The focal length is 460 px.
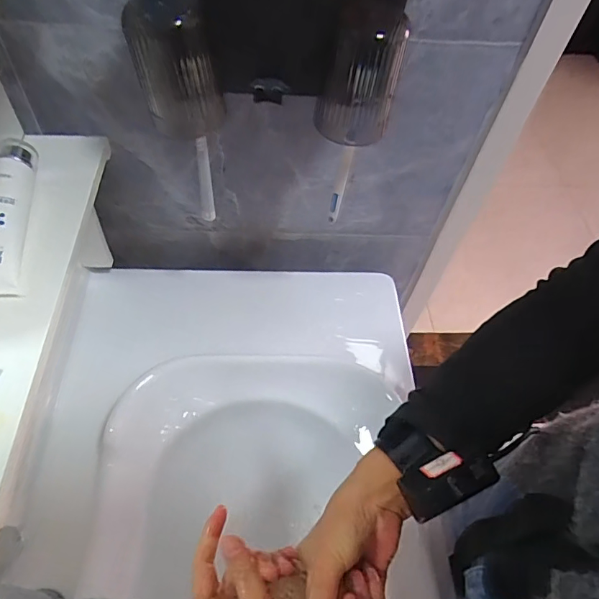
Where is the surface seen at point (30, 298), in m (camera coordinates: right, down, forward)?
(-0.223, -0.001, 0.370)

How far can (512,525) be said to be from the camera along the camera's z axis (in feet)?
1.201

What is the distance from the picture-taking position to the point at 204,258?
0.744 meters

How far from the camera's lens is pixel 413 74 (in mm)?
518

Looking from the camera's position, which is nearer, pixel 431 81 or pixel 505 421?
pixel 505 421

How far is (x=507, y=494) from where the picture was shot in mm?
416

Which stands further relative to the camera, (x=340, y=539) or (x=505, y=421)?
(x=505, y=421)

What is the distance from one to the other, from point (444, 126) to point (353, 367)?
315 millimetres

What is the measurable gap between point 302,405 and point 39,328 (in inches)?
12.64

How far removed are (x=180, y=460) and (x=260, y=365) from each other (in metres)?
0.153

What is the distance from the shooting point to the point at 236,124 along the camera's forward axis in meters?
0.545

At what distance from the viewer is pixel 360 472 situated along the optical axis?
367mm

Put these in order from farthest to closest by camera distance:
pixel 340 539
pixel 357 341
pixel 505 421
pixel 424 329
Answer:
pixel 424 329
pixel 357 341
pixel 505 421
pixel 340 539

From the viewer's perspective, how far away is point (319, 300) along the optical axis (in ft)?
2.263

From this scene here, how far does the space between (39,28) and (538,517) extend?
0.621 meters

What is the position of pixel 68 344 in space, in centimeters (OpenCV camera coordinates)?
(-30.0, 5.8, 58.3)

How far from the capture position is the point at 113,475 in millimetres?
524

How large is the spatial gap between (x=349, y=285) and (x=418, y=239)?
0.142 m

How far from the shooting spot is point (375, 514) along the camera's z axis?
35.7cm

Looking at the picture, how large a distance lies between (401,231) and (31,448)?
1.921 feet

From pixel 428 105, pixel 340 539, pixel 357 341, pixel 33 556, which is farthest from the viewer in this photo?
pixel 357 341

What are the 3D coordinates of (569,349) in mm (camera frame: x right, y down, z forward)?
(201, 37, 352)

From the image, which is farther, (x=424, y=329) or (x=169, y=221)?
(x=424, y=329)
